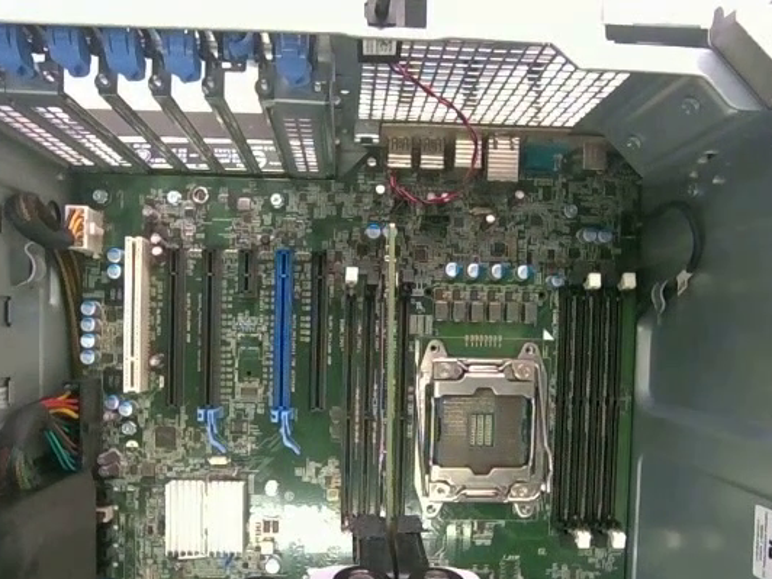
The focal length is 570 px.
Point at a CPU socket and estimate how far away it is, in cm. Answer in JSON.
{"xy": [482, 420], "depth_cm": 33.2}
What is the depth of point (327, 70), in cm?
21.3
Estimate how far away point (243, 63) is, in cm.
21.7
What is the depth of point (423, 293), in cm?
33.1
